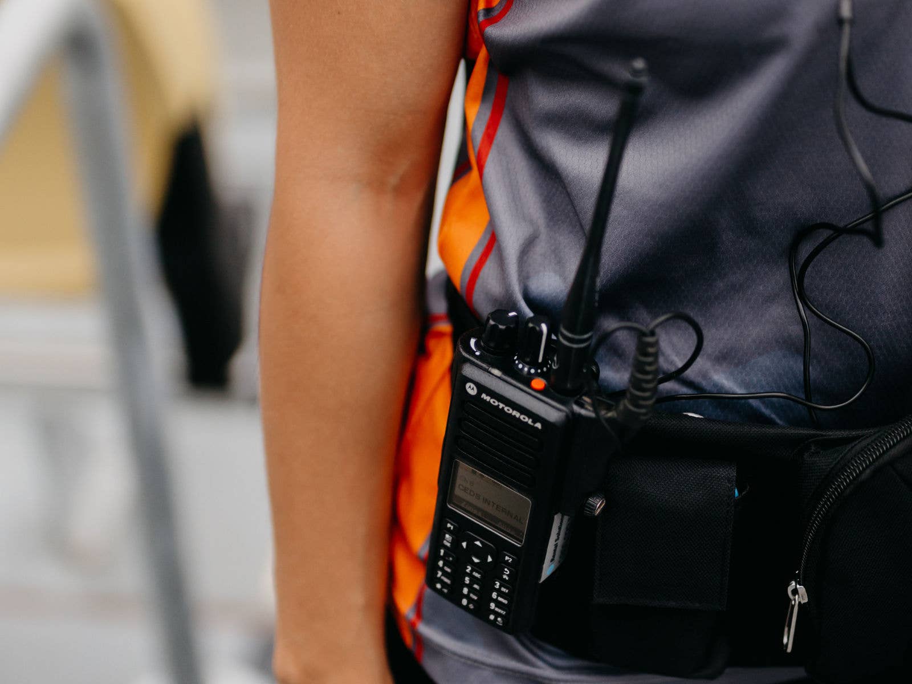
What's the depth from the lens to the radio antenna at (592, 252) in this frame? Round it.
0.64 m
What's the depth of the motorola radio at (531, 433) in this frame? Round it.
0.68 m
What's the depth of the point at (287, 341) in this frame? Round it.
0.79 m
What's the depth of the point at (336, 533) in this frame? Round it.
0.81 m
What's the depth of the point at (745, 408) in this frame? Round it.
0.72 m
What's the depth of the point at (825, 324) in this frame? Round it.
0.70 m
